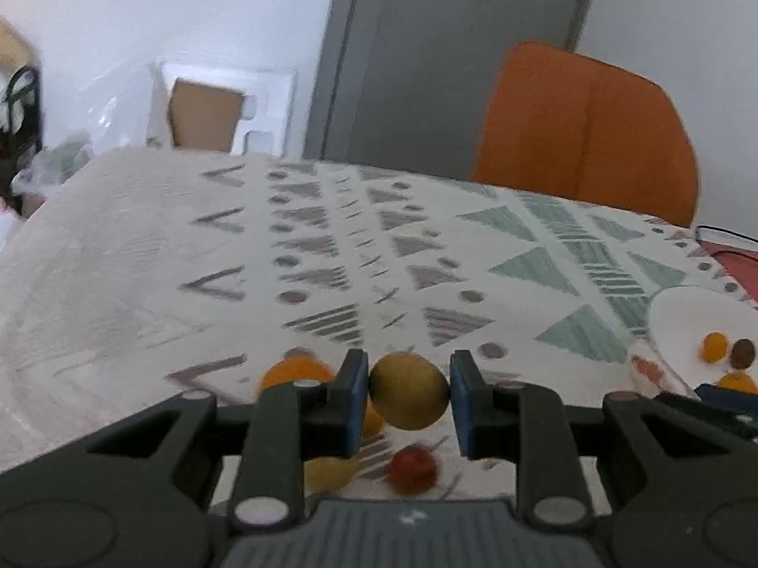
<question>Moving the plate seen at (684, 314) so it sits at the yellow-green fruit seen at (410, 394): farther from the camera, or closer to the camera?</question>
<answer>closer</answer>
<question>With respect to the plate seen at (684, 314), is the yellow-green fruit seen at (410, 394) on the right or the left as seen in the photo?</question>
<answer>left</answer>
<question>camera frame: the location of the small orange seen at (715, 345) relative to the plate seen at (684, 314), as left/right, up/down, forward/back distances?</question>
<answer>2.1cm to the right, 2.4cm down and 2.1cm back</answer>
